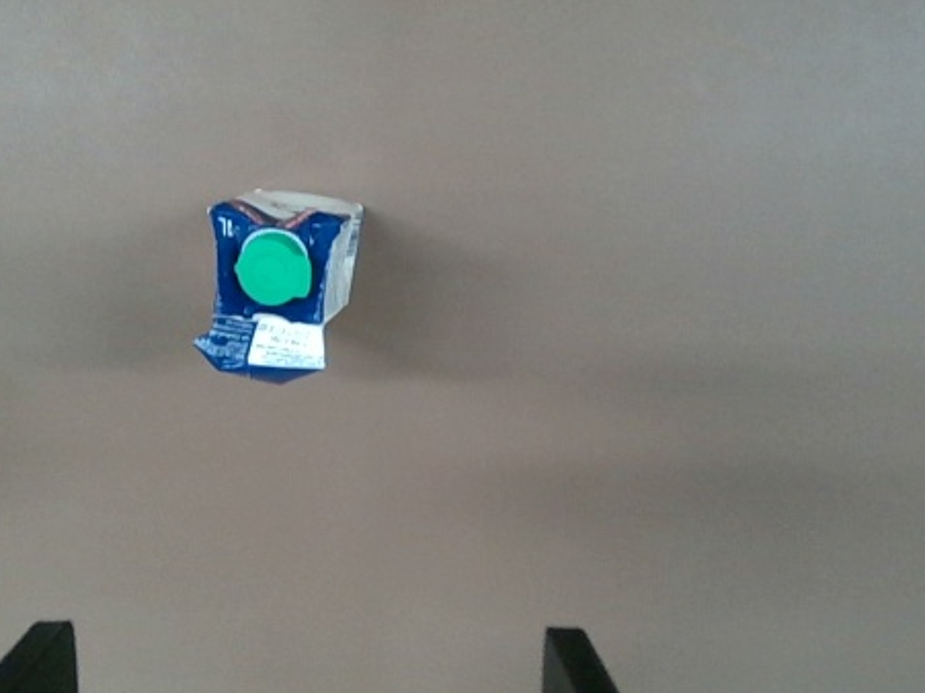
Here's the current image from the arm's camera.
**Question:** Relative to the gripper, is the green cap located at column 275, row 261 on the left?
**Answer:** yes

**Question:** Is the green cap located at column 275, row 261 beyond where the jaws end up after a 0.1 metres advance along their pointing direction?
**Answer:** yes

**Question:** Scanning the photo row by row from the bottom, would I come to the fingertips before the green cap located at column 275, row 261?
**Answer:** yes

